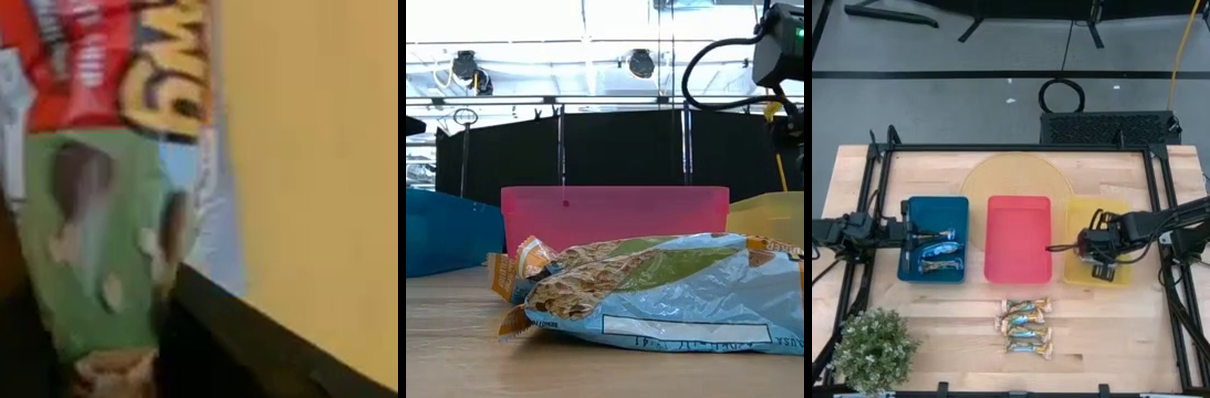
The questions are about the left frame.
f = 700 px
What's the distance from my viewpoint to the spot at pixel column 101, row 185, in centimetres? The camera is 7.8 cm from the spot at pixel column 101, row 185.
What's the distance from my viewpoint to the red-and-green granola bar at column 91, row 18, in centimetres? The camera is 7.7 cm from the red-and-green granola bar at column 91, row 18.
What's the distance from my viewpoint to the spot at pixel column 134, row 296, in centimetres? The camera is 7.9 cm from the spot at pixel column 134, row 296.
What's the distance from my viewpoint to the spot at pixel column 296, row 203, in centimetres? The camera is 14.5 cm from the spot at pixel column 296, row 203.
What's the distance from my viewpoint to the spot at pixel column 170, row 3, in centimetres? The camera is 8.1 cm from the spot at pixel column 170, row 3.
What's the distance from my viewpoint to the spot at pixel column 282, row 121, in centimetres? The camera is 14.1 cm from the spot at pixel column 282, row 121.
